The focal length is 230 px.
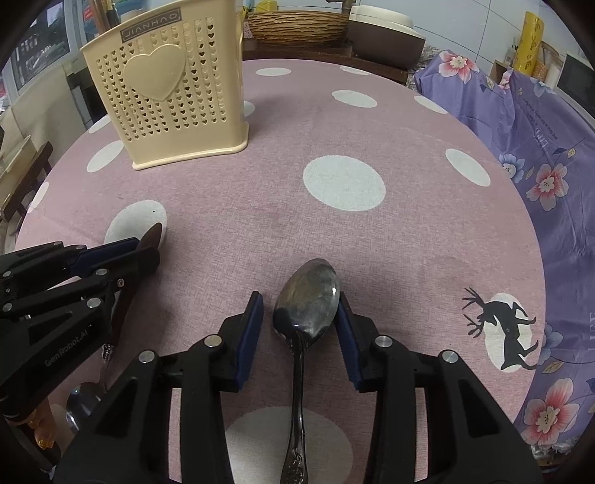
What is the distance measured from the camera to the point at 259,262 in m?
0.143

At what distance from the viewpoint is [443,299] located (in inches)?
5.14

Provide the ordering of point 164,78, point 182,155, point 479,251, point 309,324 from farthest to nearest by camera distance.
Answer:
point 182,155, point 479,251, point 164,78, point 309,324

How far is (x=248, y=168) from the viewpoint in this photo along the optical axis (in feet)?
0.635

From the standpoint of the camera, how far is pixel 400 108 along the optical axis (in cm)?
29.2

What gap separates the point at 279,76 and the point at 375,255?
384 millimetres

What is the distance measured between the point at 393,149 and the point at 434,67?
0.562m

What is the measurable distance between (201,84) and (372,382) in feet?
0.708

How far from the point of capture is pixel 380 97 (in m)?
0.308

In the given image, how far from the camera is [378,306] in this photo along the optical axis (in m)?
0.129

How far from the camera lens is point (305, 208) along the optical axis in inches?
6.66

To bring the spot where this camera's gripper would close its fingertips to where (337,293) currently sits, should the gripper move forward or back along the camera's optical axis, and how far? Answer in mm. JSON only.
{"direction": "back", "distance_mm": 19}

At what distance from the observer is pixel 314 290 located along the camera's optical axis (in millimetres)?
111

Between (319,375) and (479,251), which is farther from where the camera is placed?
(479,251)

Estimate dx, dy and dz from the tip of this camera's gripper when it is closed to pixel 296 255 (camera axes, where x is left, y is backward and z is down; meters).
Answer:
(0.002, -0.018, -0.027)

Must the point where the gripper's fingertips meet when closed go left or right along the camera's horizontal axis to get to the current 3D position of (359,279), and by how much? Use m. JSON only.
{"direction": "right", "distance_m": 0.038}

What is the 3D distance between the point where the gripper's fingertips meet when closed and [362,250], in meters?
0.056

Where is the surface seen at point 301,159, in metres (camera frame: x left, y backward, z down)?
(-0.003, -0.201, -0.074)

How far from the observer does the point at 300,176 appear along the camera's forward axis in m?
0.188

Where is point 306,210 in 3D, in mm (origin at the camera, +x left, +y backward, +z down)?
(-6, -168, -22)

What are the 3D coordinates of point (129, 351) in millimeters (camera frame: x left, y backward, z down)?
(108, -104, 71)

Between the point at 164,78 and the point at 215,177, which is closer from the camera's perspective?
the point at 164,78

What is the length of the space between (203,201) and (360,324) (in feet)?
0.481

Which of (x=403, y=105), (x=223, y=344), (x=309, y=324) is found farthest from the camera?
(x=403, y=105)

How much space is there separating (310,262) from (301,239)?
0.096ft

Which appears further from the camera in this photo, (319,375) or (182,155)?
(182,155)
